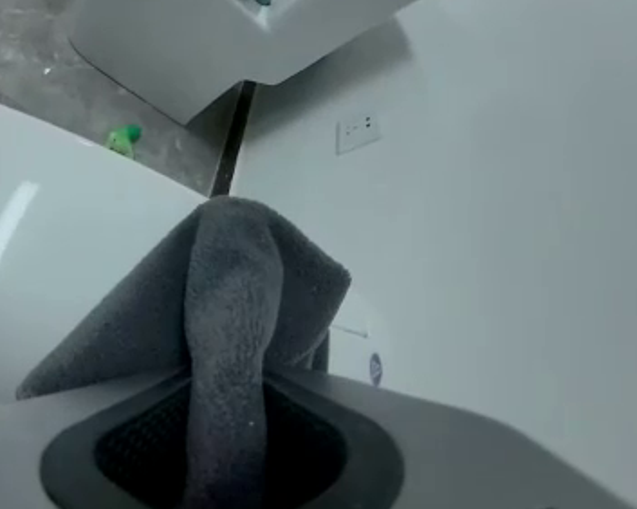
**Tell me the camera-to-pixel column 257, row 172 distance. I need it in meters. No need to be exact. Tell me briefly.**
Roughly 0.59 metres from the viewpoint.

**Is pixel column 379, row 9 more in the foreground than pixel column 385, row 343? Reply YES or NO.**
NO

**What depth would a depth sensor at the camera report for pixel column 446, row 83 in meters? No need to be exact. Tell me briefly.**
Its depth is about 0.38 metres.

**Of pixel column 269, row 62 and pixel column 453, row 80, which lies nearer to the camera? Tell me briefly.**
Looks like pixel column 453, row 80.

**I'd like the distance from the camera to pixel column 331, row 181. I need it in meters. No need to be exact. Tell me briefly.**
The camera is 0.45 metres from pixel column 331, row 181.

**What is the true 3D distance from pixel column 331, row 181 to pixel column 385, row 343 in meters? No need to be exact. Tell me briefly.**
0.31 metres or so.

